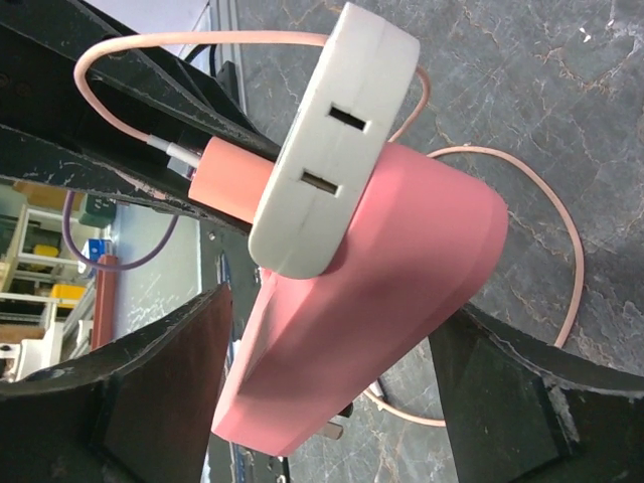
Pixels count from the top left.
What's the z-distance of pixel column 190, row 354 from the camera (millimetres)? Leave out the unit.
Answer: 105
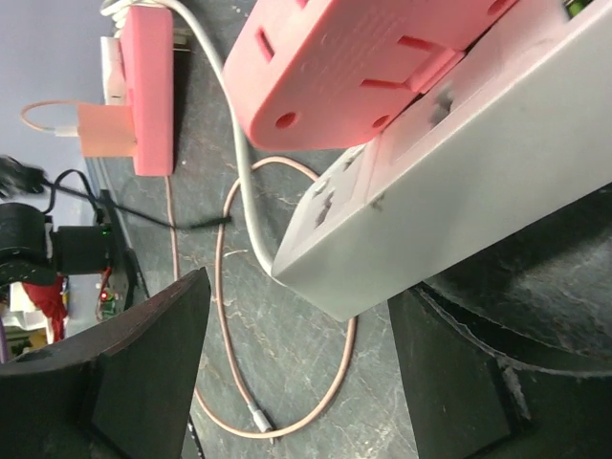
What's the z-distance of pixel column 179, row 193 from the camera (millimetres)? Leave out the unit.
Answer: 359
